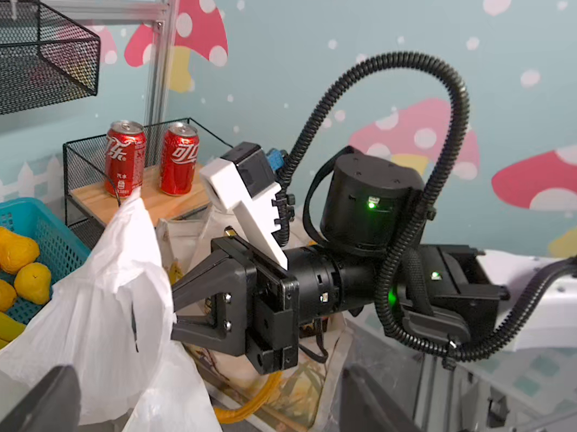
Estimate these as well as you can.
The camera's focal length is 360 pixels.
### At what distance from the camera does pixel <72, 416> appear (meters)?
0.09 m

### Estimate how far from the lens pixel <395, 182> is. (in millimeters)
292 mm

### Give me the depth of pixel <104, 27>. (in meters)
0.63 m

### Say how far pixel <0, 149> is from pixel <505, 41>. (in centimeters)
81 cm

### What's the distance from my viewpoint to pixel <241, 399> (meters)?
0.53 m

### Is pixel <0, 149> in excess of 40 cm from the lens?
Yes

